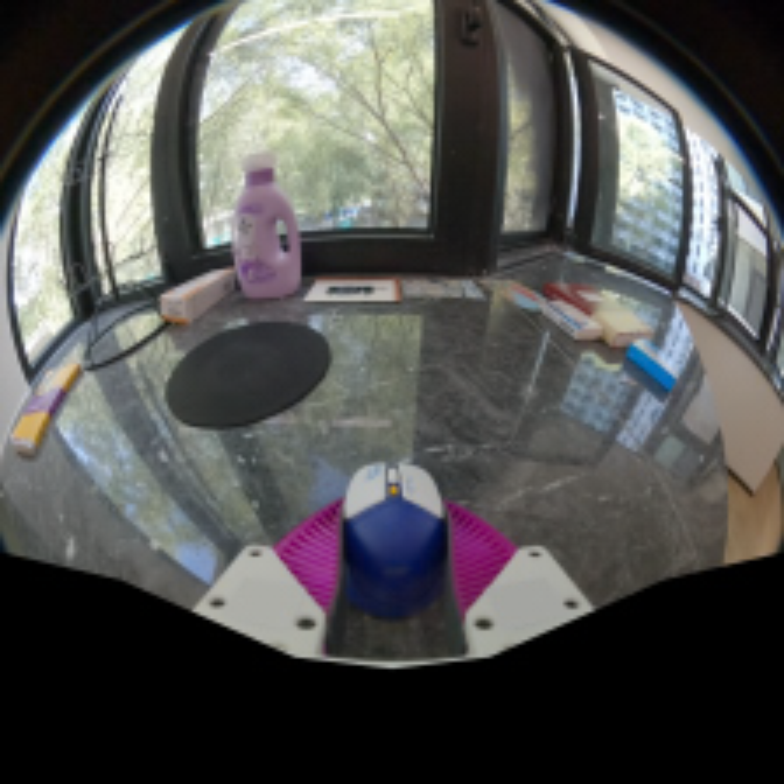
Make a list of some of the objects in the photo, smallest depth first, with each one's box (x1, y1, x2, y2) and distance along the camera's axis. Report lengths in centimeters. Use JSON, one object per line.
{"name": "round black mat", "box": [168, 322, 329, 427], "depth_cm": 32.8}
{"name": "cream colored box", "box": [592, 304, 654, 346], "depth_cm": 41.3}
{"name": "cream colored box", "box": [161, 270, 234, 326], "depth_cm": 43.9}
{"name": "purple detergent bottle", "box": [231, 154, 301, 298], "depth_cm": 47.0}
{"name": "red box", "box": [542, 284, 606, 315], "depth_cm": 50.0}
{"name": "white card", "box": [304, 280, 399, 301], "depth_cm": 52.6}

